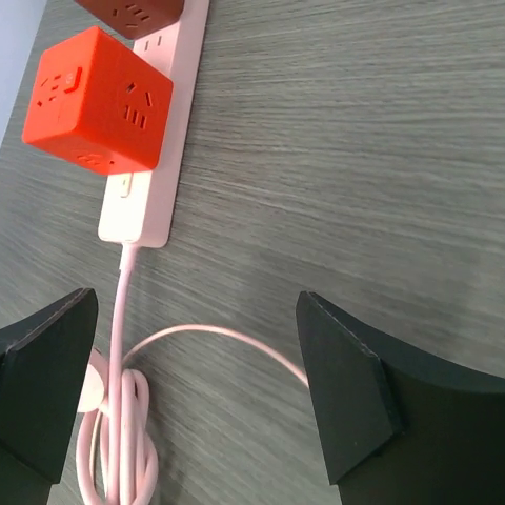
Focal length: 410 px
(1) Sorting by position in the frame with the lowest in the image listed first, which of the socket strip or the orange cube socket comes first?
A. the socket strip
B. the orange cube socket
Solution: A
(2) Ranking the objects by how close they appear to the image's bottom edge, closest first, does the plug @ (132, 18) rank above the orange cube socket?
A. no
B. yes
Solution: A
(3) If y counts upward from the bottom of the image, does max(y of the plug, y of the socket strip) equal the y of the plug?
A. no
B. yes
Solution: B
